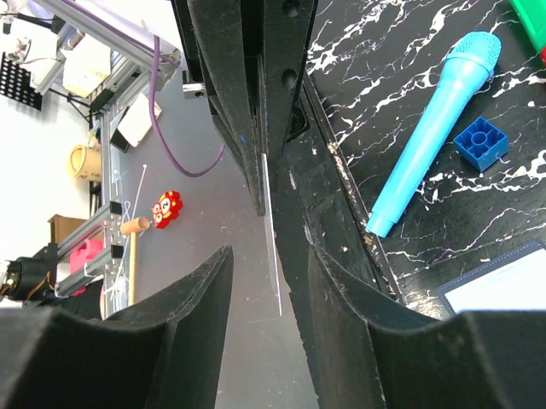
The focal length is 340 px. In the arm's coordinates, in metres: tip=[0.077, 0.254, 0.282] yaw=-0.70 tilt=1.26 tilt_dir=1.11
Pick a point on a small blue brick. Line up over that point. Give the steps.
Small blue brick: pixel (482, 142)
Spot straight below the gripper: (421, 290)
Error right in the image ≈ 0.082 m
Error up in the image ≈ 0.129 m
Image right, in the arm's axes = (cos(yaw), sin(yaw)) = (cos(-0.70), sin(-0.70)) = (0.765, -0.644)
Image up, in the arm's axes = (-sin(yaw), cos(yaw)) = (0.644, 0.765)
Move = error right × image right + error up × image up = 0.082 × (0.765, -0.644) + 0.129 × (0.644, 0.765) = (0.146, 0.046) m
Goal = tip + move = (0.077, 0.254) + (0.146, 0.046) = (0.223, 0.300) m
Length of the move = √(0.146² + 0.046²) = 0.153 m
Already lined up (within 0.02 m)? 0.153 ≥ 0.02, so no
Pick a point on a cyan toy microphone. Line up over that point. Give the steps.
Cyan toy microphone: pixel (469, 66)
Spot straight below the gripper: (421, 290)
Error right in the image ≈ 0.086 m
Error up in the image ≈ 0.213 m
Image right, in the arm's axes = (cos(yaw), sin(yaw)) = (cos(-0.70), sin(-0.70)) = (0.765, -0.644)
Image up, in the arm's axes = (-sin(yaw), cos(yaw)) = (0.644, 0.765)
Move = error right × image right + error up × image up = 0.086 × (0.765, -0.644) + 0.213 × (0.644, 0.765) = (0.203, 0.108) m
Goal = tip + move = (0.077, 0.254) + (0.203, 0.108) = (0.280, 0.362) m
Length of the move = √(0.203² + 0.108²) = 0.230 m
Already lined up (within 0.02 m)? 0.230 ≥ 0.02, so no
